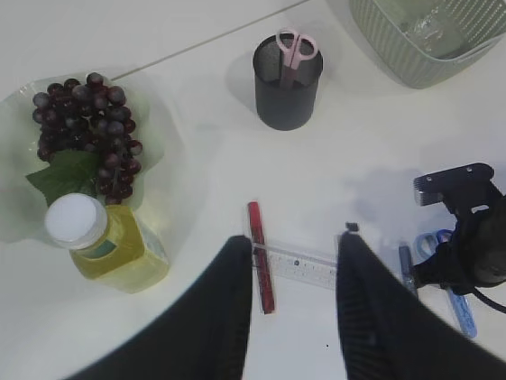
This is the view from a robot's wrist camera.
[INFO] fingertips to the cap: 26.9 cm
